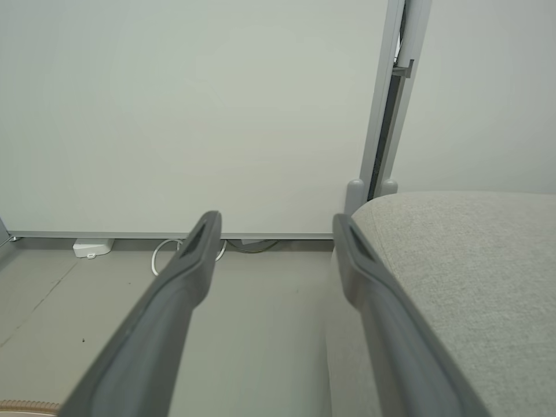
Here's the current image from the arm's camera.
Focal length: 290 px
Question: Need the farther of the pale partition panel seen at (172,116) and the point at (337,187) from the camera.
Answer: the point at (337,187)

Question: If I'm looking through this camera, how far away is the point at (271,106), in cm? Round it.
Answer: It's roughly 59 cm from the lens.

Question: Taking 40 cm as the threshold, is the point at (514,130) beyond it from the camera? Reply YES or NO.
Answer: YES

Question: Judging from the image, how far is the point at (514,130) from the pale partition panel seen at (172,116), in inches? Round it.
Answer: I'd say 30 in.

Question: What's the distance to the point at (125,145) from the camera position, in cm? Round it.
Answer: Roughly 64 cm from the viewpoint.

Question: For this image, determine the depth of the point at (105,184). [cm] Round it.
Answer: 69 cm, roughly.

